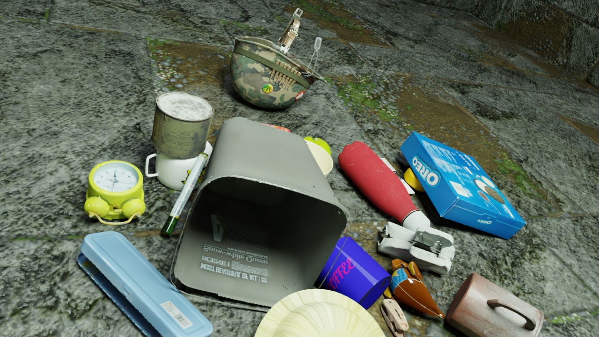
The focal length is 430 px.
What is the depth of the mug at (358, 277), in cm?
64.1
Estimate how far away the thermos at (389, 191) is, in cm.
84.4
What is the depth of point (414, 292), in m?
0.638
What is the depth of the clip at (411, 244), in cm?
71.5
